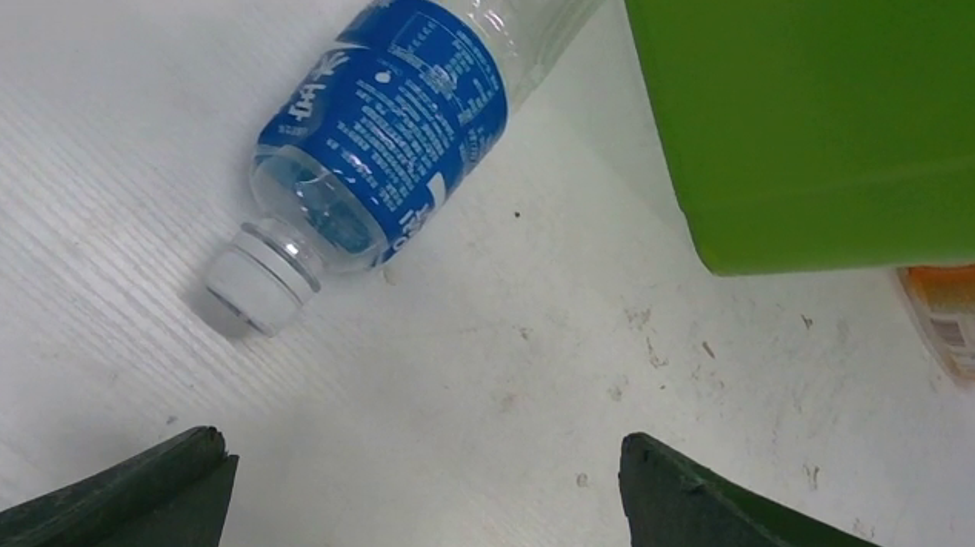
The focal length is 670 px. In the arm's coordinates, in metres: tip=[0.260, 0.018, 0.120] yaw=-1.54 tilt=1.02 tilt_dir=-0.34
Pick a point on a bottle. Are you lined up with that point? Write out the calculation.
Bottle: at (386, 128)
Going straight down, the gripper lands at: (279, 420)
Offset right in the picture: about 0.014 m
Offset up in the picture: about 0.091 m
Picture right, in the arm's axes = (cos(yaw), sin(yaw)) = (cos(-1.54), sin(-1.54)) = (0.031, -1.000)
Picture up, in the arm's axes = (-sin(yaw), cos(yaw)) = (1.000, 0.031)
Move = offset right * picture right + offset up * picture up = 0.014 * (0.031, -1.000) + 0.091 * (1.000, 0.031) = (0.091, -0.011) m
Target = tip + move = (0.260, 0.018) + (0.091, -0.011) = (0.351, 0.007) m
Length of the move = sqrt(0.091^2 + (-0.011)^2) = 0.092 m
Lined up (within 0.02 m)? 0.092 >= 0.02, so no
